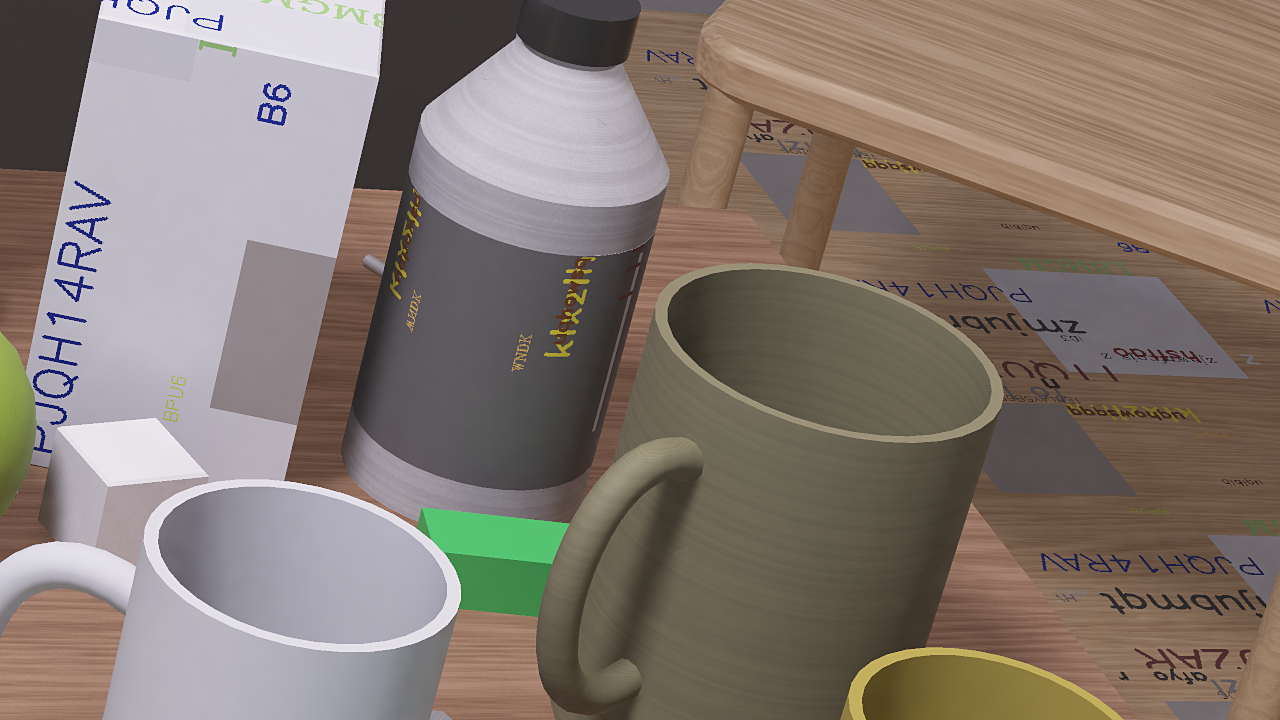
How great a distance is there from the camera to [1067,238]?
11.389 feet

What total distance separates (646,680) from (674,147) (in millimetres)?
2385

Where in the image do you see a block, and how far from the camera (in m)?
[113, 483], 1.096 m

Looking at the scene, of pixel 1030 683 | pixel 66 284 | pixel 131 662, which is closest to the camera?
pixel 131 662

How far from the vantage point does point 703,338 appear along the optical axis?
1102 mm

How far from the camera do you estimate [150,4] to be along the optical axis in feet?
3.630

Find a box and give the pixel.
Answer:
(204, 222)

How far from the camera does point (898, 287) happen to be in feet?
10.879

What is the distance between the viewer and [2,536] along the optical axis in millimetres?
1117

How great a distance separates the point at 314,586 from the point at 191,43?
0.600 feet

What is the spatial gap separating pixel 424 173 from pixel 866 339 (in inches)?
4.93

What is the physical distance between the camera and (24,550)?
3.107 ft

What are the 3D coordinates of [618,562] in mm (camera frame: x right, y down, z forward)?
(-5, 49, 1073)

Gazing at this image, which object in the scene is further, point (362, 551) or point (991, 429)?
point (991, 429)

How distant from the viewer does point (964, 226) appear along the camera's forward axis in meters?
3.444

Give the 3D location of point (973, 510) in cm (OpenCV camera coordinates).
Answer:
(9.4, 4.2, 125.6)

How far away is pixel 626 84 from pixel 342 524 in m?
0.220

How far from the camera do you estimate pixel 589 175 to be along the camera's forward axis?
1134 mm

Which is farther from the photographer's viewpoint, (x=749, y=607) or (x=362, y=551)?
(x=749, y=607)
